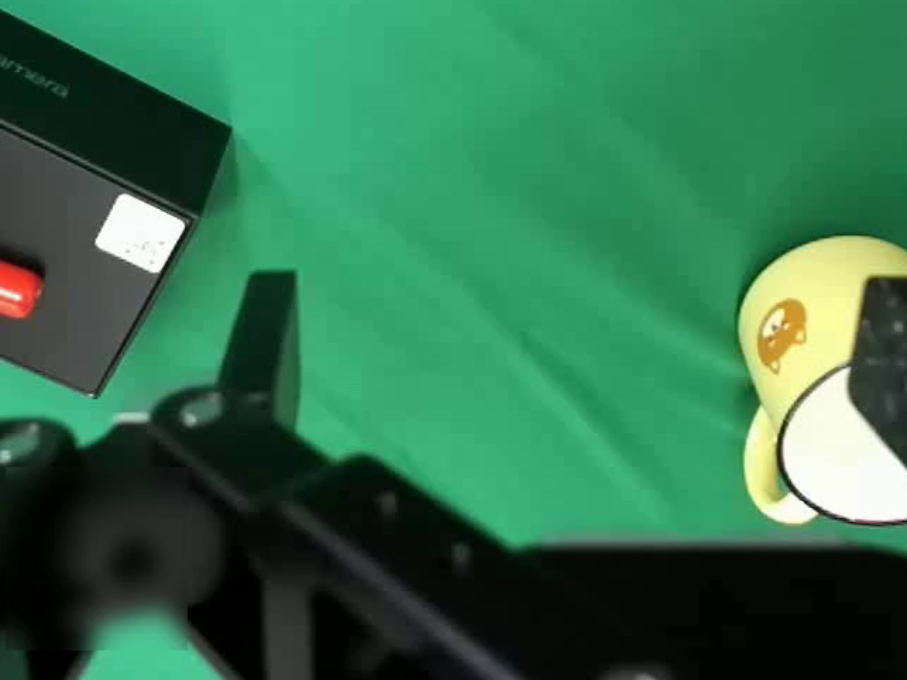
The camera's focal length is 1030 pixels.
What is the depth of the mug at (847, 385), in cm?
42.6
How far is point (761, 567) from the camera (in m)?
0.09
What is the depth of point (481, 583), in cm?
8.2
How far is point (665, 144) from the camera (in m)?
0.44
